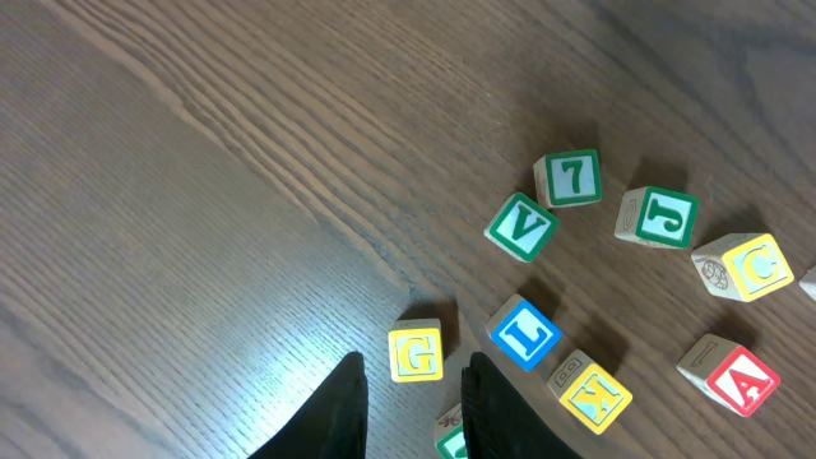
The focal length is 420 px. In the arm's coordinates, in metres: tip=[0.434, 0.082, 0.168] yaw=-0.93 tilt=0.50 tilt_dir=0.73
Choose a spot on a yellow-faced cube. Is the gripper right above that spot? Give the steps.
Yellow-faced cube: pixel (415, 335)
Going straight down, the gripper lands at: (422, 294)
Offset right in the picture ≈ -0.003 m
Offset up in the picture ≈ -0.021 m
Picture right, in the arm's axes = (cos(yaw), sin(yaw)) = (cos(-0.93), sin(-0.93)) = (0.598, -0.802)
Picture up, in the arm's axes = (-sin(yaw), cos(yaw)) = (0.802, 0.598)
Move = offset right × picture right + offset up × picture up = -0.003 × (0.598, -0.802) + (-0.021) × (0.802, 0.598) = (-0.019, -0.010) m
Target = tip + move = (0.434, 0.082) + (-0.019, -0.010) = (0.415, 0.072) m
Length of the move = √((-0.019)² + (-0.010)²) = 0.021 m
Lined up (within 0.02 m)? 0.021 ≥ 0.02, so no
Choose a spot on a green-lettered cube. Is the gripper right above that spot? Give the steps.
Green-lettered cube: pixel (523, 227)
Going straight down, the gripper lands at: (422, 294)
Offset right in the picture ≈ 0.058 m
Offset up in the picture ≈ 0.041 m
Picture right, in the arm's axes = (cos(yaw), sin(yaw)) = (cos(-0.93), sin(-0.93)) = (0.598, -0.802)
Picture up, in the arm's axes = (-sin(yaw), cos(yaw)) = (0.802, 0.598)
Move = offset right × picture right + offset up × picture up = 0.058 × (0.598, -0.802) + 0.041 × (0.802, 0.598) = (0.068, -0.022) m
Target = tip + move = (0.434, 0.082) + (0.068, -0.022) = (0.502, 0.060) m
Length of the move = √(0.068² + (-0.022)²) = 0.071 m
Lined up (within 0.02 m)? 0.071 ≥ 0.02, so no
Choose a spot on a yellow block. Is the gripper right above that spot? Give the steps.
Yellow block: pixel (755, 260)
Going straight down, the gripper lands at: (422, 294)
Offset right in the picture ≈ 0.185 m
Offset up in the picture ≈ 0.023 m
Picture right, in the arm's axes = (cos(yaw), sin(yaw)) = (cos(-0.93), sin(-0.93)) = (0.598, -0.802)
Picture up, in the arm's axes = (-sin(yaw), cos(yaw)) = (0.802, 0.598)
Move = offset right × picture right + offset up × picture up = 0.185 × (0.598, -0.802) + 0.023 × (0.802, 0.598) = (0.129, -0.135) m
Target = tip + move = (0.434, 0.082) + (0.129, -0.135) = (0.563, -0.053) m
Length of the move = √(0.129² + (-0.135)²) = 0.187 m
Lined up (within 0.02 m)? 0.187 ≥ 0.02, so no
